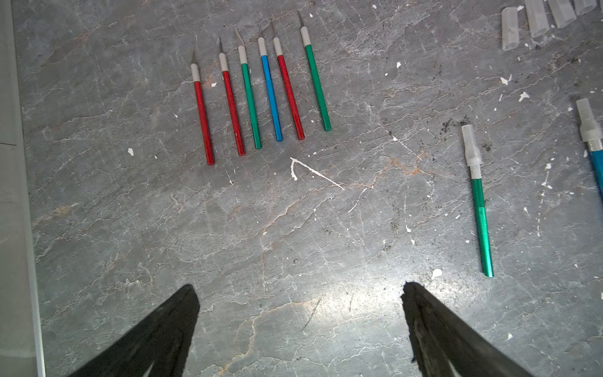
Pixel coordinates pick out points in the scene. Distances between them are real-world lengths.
<question>What's the spatial distance between the spot at pixel <485, 255> and the spot at pixel <138, 231>? Roughly is fine.</question>
<answer>0.39m</answer>
<question>What distance separates the spot at pixel <485, 255> from the camera? Roughly is fine.</question>
<answer>0.22m</answer>
<question>In this picture, how far from the camera is the spot at pixel <321, 314>? Roughly is fine.</question>
<answer>0.23m</answer>
<question>Please determine how far apart the spot at pixel <242, 338> and the spot at pixel <352, 102> are. Roughly is fine.</question>
<answer>0.28m</answer>
<question>how far away is the spot at pixel <138, 231> from the camera in this shot
Roughly is fine.</question>
<answer>0.26m</answer>
<question>Is the gap between the camera and the spot at pixel <351, 68> smaller than 0.35m? True or false?</question>
<answer>true</answer>
